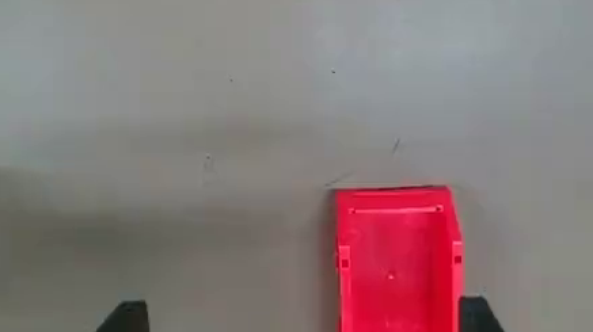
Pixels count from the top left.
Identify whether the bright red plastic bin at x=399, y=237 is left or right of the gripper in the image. Right
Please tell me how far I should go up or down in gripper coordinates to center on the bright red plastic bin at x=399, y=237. Down 11.1 cm
